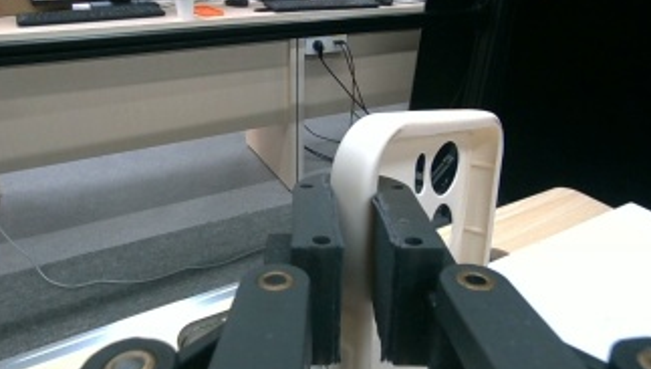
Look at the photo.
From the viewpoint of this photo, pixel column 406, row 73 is 1.9 meters away.
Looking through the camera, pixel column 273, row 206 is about 1.8 meters away.
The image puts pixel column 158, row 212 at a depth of 1.7 meters.
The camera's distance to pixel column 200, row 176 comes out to 2.0 meters.
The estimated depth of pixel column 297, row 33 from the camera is 1.1 meters.
